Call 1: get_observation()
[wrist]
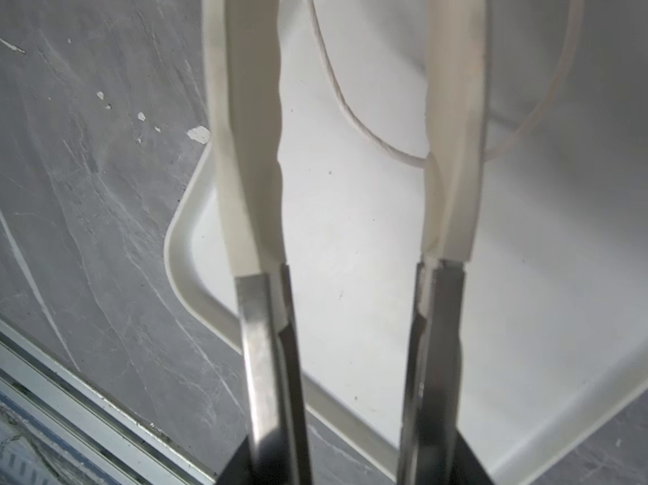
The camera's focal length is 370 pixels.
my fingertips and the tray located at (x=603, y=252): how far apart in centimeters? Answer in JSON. {"value_cm": 13.5}
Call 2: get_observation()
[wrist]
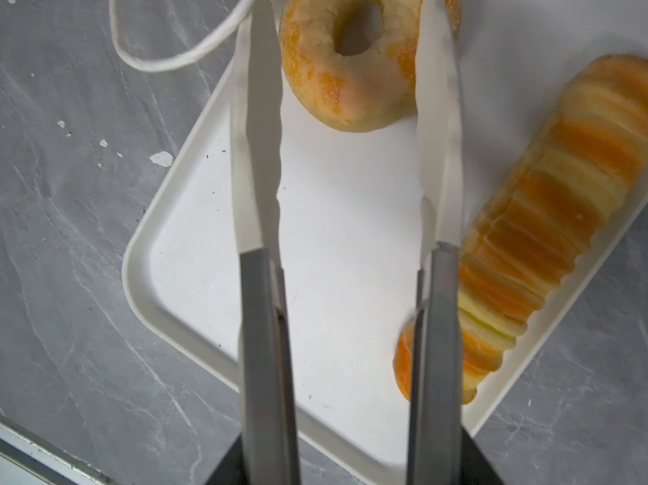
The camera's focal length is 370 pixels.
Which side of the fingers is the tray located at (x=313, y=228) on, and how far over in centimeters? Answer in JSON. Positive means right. {"right_cm": -1.9}
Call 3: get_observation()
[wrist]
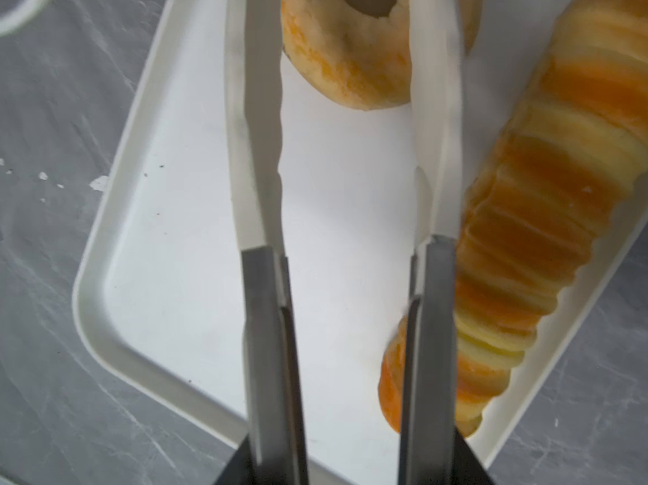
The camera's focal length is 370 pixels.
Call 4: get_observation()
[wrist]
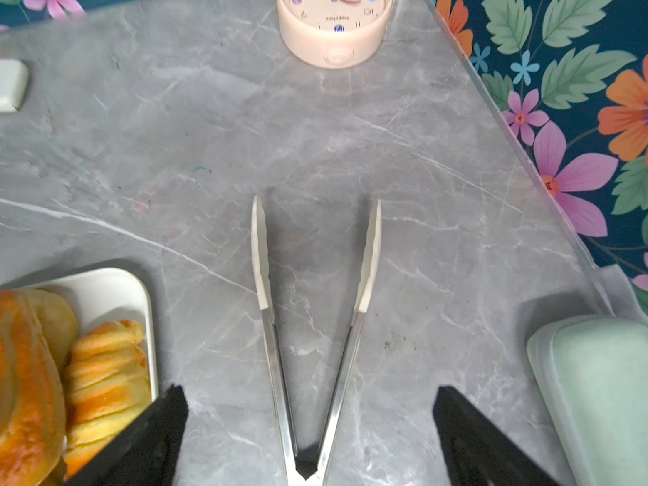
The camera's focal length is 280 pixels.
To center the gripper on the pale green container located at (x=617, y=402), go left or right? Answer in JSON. {"value": "right"}
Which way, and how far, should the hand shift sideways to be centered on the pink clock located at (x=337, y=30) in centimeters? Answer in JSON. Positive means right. {"right_cm": 3.3}
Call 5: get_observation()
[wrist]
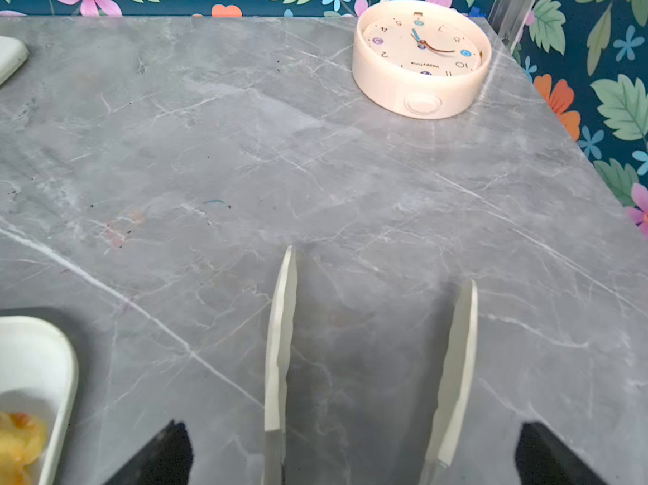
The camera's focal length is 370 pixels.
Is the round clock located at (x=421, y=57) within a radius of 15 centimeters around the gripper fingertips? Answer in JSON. {"value": false}
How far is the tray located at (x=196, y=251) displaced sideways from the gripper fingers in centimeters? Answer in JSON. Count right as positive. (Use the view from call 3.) {"right_cm": -7.7}
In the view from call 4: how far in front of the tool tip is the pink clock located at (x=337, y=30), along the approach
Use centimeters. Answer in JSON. {"value_cm": 29.2}
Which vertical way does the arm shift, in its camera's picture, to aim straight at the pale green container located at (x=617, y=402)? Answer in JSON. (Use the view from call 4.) {"value": "down"}
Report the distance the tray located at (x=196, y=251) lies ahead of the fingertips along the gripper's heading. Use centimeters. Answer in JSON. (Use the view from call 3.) {"value_cm": 10.7}
